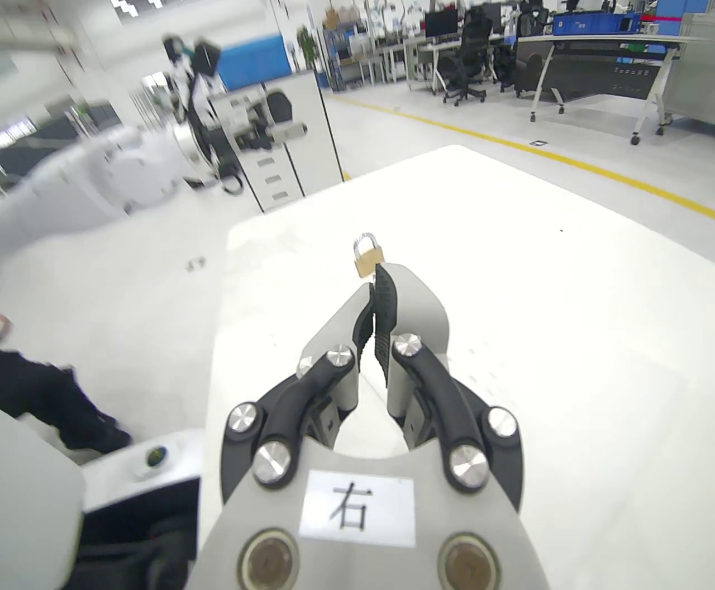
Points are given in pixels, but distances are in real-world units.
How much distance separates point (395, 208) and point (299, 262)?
207 mm

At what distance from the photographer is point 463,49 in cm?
331.1

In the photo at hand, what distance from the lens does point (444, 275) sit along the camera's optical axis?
347 millimetres

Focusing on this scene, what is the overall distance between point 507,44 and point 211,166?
187.73 inches

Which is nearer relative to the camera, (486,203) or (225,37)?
(486,203)

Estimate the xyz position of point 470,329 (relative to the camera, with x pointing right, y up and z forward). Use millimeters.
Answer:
(115, -52, 280)

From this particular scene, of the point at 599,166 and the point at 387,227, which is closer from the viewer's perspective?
the point at 387,227

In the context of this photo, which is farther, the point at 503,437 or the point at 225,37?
the point at 225,37

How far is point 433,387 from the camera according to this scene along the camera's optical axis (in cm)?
7.5

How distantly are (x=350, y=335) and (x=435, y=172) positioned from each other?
1.845ft

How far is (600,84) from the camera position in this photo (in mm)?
2083

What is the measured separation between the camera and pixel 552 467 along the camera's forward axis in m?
0.18

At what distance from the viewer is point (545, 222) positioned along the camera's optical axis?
377 millimetres

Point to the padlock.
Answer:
[367, 258]

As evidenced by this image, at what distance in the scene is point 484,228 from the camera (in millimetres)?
398

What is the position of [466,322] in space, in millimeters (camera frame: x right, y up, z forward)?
(114, -45, 288)

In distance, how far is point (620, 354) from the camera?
22.3cm
